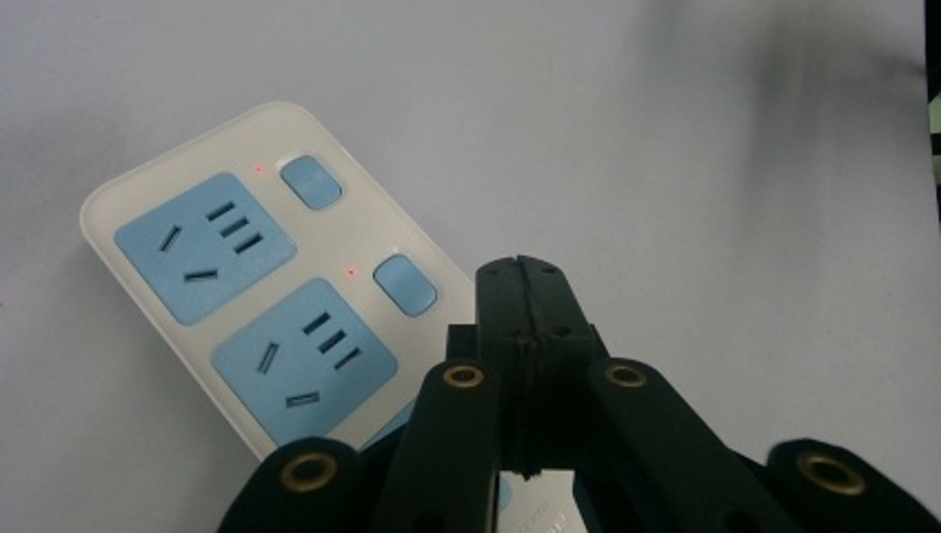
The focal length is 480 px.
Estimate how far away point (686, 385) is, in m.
0.17
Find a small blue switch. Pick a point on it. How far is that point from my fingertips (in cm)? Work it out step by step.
Where the fingertips would meet: at (511, 298), depth ~ 11.4 cm
Small blue switch: at (400, 278), depth ~ 13.7 cm
Forward = object depth - fingertip depth = 13.7 - 11.4 = 2.3 cm
Right of the fingertips ~ -2.9 cm
Down from the fingertips ~ -0.4 cm
Straight-line distance = sqrt(forward**2 + right**2 + down**2) = sqrt(2.3**2 + (-2.9)**2 + (-0.4)**2) = 3.7 cm
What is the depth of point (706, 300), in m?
0.19
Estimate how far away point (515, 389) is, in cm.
7.7
